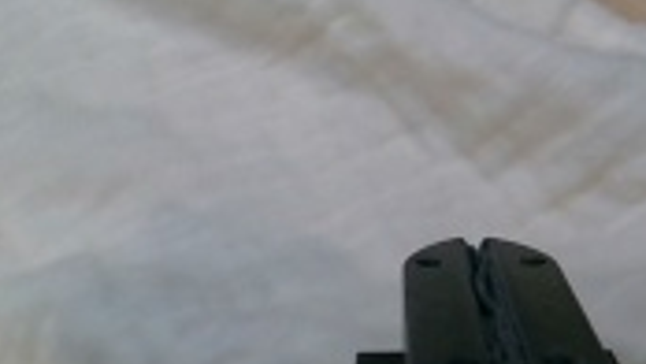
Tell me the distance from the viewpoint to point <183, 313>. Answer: Around 15 cm
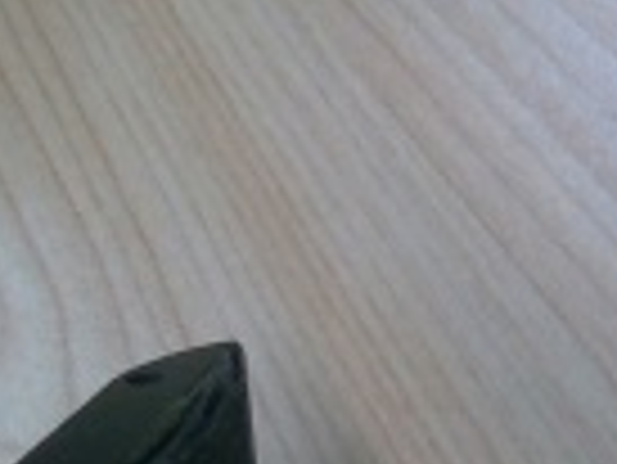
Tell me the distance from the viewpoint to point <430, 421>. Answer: Around 11 cm
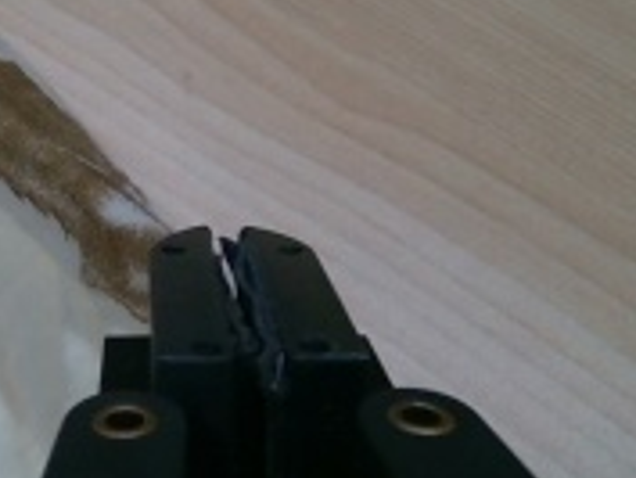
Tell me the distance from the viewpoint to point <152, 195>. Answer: Around 18 cm
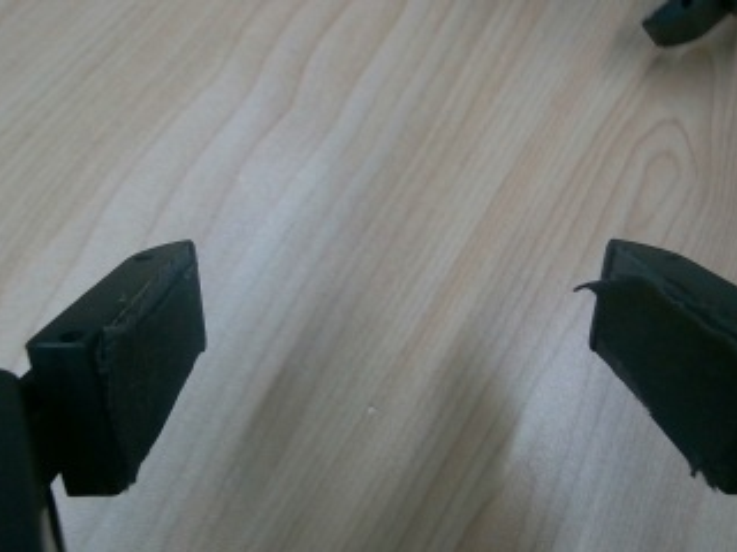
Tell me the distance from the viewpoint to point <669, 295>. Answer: Around 8 cm
